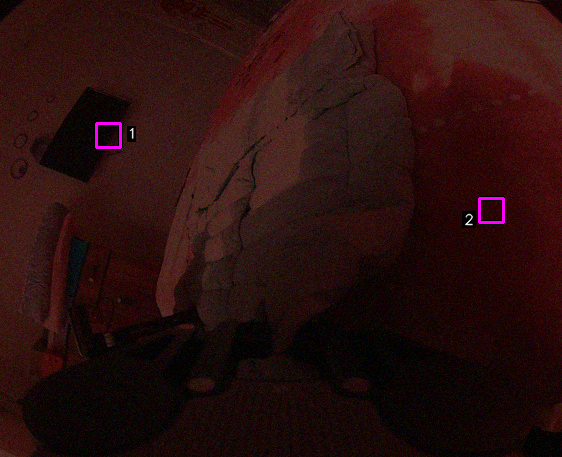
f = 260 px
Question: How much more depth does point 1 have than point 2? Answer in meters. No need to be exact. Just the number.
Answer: 1.2

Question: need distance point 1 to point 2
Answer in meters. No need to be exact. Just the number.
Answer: 1.9

